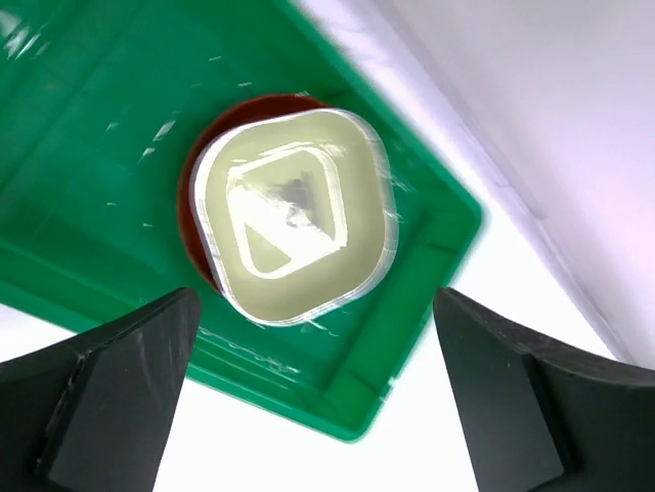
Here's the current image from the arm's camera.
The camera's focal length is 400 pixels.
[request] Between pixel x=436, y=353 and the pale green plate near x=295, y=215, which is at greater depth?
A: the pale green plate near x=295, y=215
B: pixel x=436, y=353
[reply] B: pixel x=436, y=353
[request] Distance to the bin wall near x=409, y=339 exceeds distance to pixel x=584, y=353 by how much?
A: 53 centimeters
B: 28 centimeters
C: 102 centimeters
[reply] B: 28 centimeters
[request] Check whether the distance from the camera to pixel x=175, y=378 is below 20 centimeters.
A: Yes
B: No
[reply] A: Yes
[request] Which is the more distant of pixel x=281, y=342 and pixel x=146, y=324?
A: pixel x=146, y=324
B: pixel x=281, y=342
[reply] B: pixel x=281, y=342
